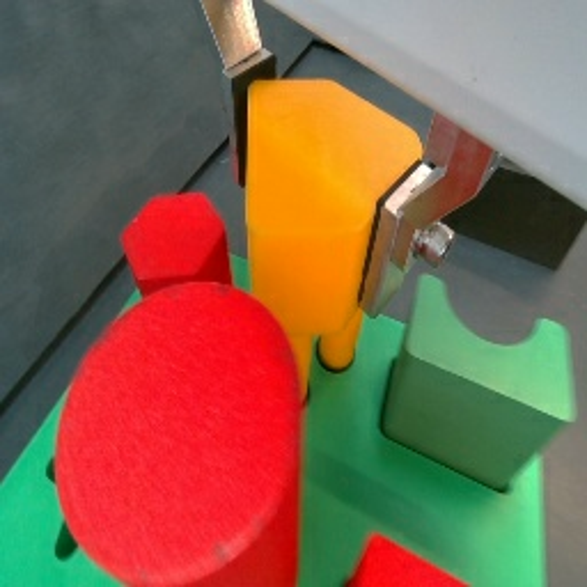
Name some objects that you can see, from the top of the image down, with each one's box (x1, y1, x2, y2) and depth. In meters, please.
1. red block: [122, 193, 232, 296], 0.172 m
2. green block: [383, 275, 576, 491], 0.139 m
3. red block: [55, 284, 300, 587], 0.066 m
4. green board: [0, 319, 546, 587], 0.164 m

